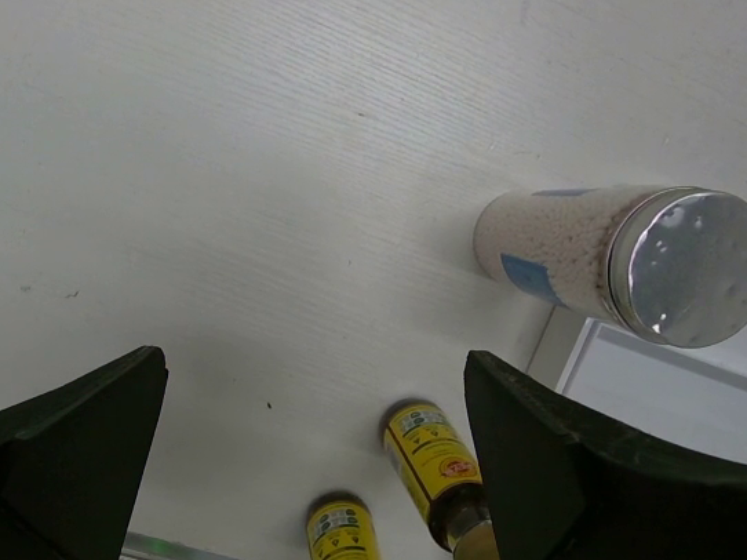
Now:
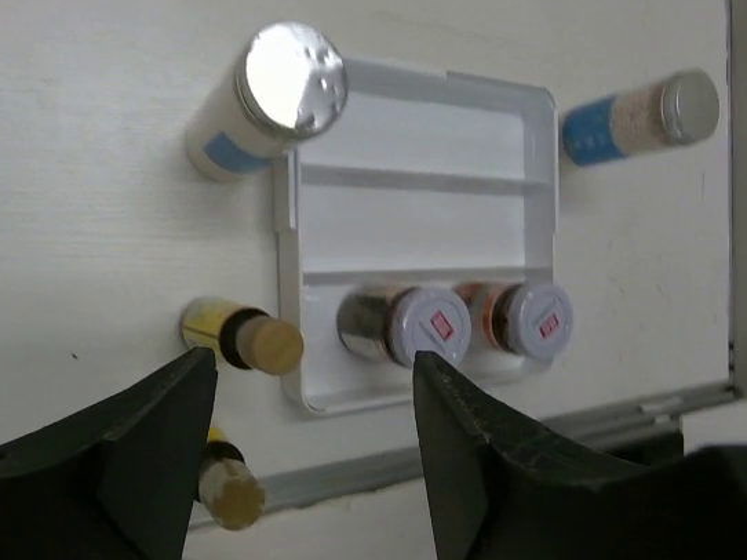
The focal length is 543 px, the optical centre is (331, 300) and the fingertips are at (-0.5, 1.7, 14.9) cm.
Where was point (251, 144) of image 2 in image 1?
[578, 302]
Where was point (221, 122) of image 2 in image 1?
[550, 257]
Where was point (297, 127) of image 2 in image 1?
[665, 334]
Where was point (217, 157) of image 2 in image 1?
[513, 273]
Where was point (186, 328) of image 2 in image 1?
[391, 435]
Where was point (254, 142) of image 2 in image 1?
[584, 305]
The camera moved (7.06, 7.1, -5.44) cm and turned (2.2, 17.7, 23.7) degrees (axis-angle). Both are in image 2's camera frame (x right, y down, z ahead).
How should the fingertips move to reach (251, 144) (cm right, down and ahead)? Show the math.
In image 1: (578, 302)
Lens distortion: small
With the camera's turn undone = (578, 302) rotated by (-2.2, -17.7, -23.7) degrees = (386, 263)
Disparity in x = 386 - 251 = 135 px
Pixels from centre = 386 - 331 = 55 px
Depth = (focal length * move right - pixels from centre * move ahead) / disparity = (543 * 7.06 - 55 * (-5.44)) / 135 = (3833.58 - (-299.2)) / 135 = 4132.78 / 135 = 30.6 cm
Right of the camera = (x - centre x) * depth / focal length = (251 - 331) * 30.6 / 543 = -4.5 cm
Down from the camera = (y - centre y) * depth / focal length = (144 - 300) * 30.6 / 543 = -8.8 cm
From the fingertips = (right, down, depth) - fingertips = (-4.5, -8.8, 30.6) - (-0.5, 1.7, 14.9) = (-4.0, -10.5, 15.7) cm
Between the fingers? no
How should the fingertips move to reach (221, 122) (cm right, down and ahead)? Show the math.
In image 1: (550, 257)
Lens distortion: small
With the camera's turn undone = (550, 257) rotated by (-2.2, -17.7, -23.7) degrees = (347, 234)
Disparity in x = 347 - 221 = 126 px
Pixels from centre = 347 - 331 = 16 px
Depth = (focal length * move right - pixels from centre * move ahead) / disparity = (543 * 7.06 - 16 * (-5.44)) / 126 = (3833.58 - (-87.04)) / 126 = 3920.62 / 126 = 31.1 cm
Right of the camera = (x - centre x) * depth / focal length = (221 - 331) * 31.1 / 543 = -6.3 cm
Down from the camera = (y - centre y) * depth / focal length = (122 - 300) * 31.1 / 543 = -10.2 cm
From the fingertips = (right, down, depth) - fingertips = (-6.3, -10.2, 31.1) - (-0.5, 1.7, 14.9) = (-5.8, -11.9, 16.2) cm
Between the fingers? no
